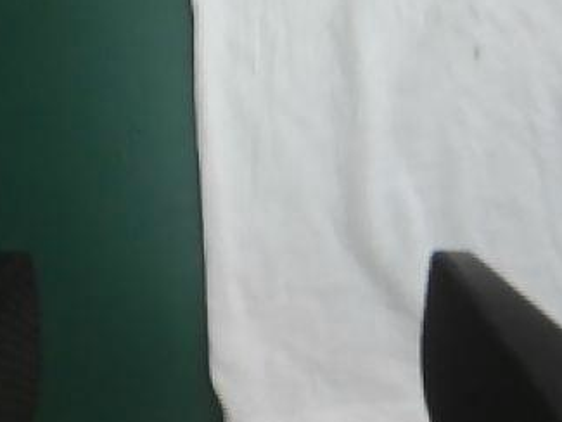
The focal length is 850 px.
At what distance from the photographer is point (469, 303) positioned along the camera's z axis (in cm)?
10.4

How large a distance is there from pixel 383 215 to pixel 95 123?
123mm

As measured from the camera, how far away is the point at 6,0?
13.71 inches

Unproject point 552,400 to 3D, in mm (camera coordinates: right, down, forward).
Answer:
(25, 17, 85)

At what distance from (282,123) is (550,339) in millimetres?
266

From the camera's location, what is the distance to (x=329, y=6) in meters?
0.367

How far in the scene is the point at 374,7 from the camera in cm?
37.0

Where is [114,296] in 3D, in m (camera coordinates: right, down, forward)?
(-0.065, 0.033, 0.340)

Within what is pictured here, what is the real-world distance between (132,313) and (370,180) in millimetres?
110

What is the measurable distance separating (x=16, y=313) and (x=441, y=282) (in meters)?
0.054

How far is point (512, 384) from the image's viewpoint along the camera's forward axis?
9.4 centimetres

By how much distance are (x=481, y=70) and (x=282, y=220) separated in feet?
0.361

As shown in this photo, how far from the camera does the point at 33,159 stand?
34.2cm

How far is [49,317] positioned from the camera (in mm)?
336

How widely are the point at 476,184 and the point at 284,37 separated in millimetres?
101

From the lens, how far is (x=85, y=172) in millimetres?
344

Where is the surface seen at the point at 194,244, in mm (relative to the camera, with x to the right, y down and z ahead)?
(-35, 13, 346)

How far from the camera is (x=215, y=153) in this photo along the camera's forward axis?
1.143ft
